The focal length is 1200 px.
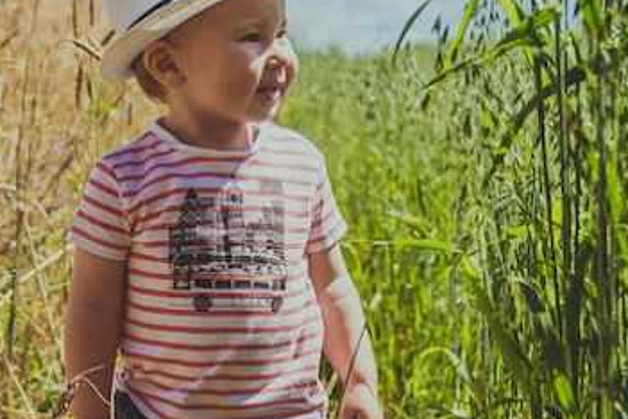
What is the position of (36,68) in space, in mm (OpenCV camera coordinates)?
(-954, -483, 4131)

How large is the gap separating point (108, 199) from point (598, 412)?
0.86 m

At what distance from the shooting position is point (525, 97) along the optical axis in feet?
5.68

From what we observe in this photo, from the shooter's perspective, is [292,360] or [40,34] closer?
[292,360]

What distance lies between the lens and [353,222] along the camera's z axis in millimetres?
4213

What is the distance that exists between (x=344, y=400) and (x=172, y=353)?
0.88ft

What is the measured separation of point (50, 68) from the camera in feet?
19.2

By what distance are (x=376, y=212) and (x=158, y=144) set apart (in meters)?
2.14

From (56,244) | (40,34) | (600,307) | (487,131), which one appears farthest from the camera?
(40,34)

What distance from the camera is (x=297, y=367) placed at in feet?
5.84

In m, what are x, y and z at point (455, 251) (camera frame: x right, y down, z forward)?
(0.17, 0.05, 1.48)

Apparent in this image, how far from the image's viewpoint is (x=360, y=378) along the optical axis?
1862 mm

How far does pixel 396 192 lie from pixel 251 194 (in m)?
1.91

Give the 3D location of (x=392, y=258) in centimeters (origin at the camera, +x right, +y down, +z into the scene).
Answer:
(21, 13, 318)

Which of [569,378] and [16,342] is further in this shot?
[16,342]

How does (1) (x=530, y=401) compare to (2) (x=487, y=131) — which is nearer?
(1) (x=530, y=401)

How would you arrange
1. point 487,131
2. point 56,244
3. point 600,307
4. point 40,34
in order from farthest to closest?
1. point 40,34
2. point 56,244
3. point 487,131
4. point 600,307

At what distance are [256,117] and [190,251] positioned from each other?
8.7 inches

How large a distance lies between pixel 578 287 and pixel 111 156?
2.83 feet

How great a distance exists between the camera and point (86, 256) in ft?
5.86

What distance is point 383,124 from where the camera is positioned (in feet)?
14.0

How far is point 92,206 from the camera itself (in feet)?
5.89

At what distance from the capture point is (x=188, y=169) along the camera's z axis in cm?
177
